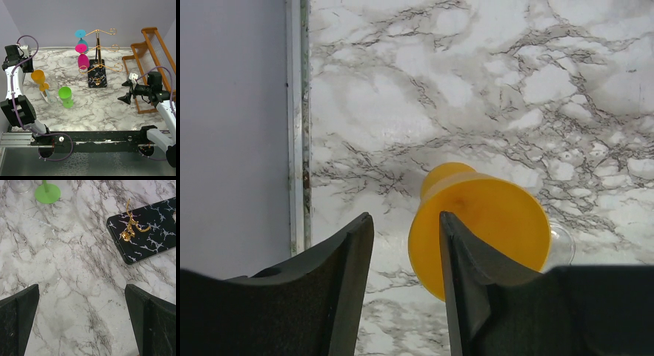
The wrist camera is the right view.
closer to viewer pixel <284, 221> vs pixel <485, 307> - pixel <485, 307>
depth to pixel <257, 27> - 29.5 cm
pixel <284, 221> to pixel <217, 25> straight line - 21.2 cm
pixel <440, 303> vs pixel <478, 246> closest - pixel <478, 246>
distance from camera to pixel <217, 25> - 24.2 cm
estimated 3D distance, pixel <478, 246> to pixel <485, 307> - 3.7 cm
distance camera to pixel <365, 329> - 36.2 cm
